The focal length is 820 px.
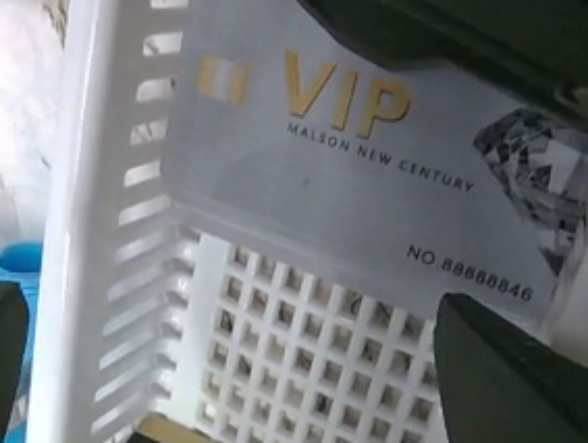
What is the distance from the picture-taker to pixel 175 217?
0.199 metres

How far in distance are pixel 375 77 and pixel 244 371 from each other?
8.7 centimetres

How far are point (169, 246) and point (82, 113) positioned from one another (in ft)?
0.183

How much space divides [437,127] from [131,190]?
67 mm

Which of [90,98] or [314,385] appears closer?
[90,98]

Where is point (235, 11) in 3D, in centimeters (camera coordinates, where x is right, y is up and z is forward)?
(-1.3, 4.5, 17.5)

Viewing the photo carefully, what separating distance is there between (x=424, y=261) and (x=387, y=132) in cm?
2.9

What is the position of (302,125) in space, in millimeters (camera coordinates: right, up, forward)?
(2, 21, 176)

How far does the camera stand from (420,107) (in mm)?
163

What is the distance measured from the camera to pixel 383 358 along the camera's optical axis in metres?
0.191

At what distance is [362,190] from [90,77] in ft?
0.203

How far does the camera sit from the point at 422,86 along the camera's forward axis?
0.532 ft

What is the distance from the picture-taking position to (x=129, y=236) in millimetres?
183

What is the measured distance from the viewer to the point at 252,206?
0.620 ft

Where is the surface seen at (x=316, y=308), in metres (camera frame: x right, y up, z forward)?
(0.005, -0.021, 0.194)

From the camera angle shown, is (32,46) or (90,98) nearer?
(90,98)

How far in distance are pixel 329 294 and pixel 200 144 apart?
46mm

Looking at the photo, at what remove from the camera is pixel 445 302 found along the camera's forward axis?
143 millimetres

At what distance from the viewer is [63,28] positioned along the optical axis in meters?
0.203

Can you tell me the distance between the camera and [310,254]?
0.614ft
